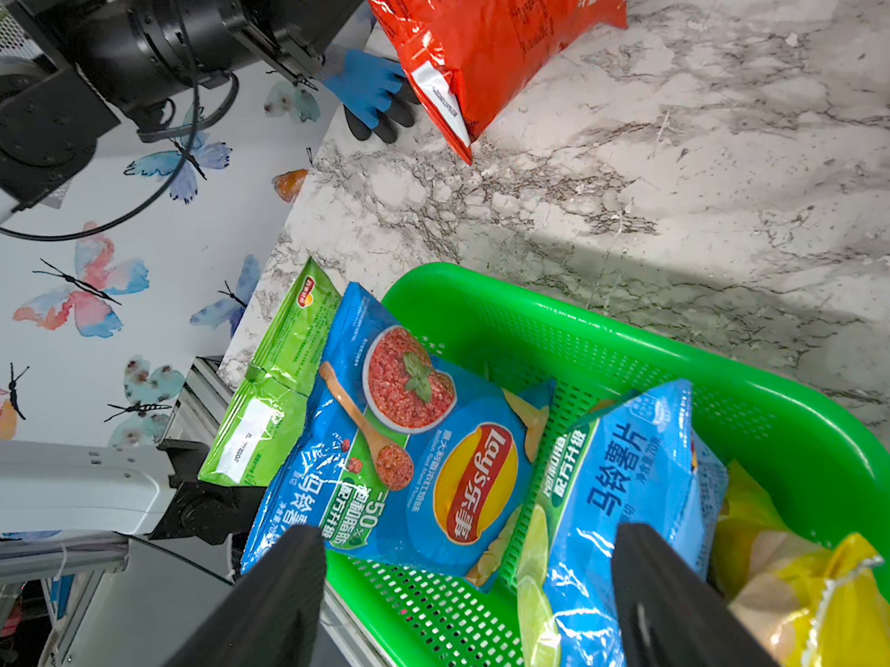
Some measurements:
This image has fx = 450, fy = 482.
Along the image's vertical axis, the glossy blue snack bag located at <406, 472> is displaced from the green basket located at <446, 656> in this direction: up.
The correct sideways move for the gripper to avoid the yellow bag located at <803, 594> is to the left.
Judged by distance to the camera, the green basket located at <446, 656> versus the yellow bag located at <803, 594> is farther.
To place the yellow bag located at <803, 594> at the glossy blue snack bag located at <406, 472>, the robot would have to move it horizontally to the left in the image.
Pushing the yellow bag located at <803, 594> to the glossy blue snack bag located at <406, 472> moves it, in depth from the camera, farther
If the robot picked up the yellow bag located at <803, 594>, it would carry it to the green basket located at <446, 656> by moving it to the left in the frame.
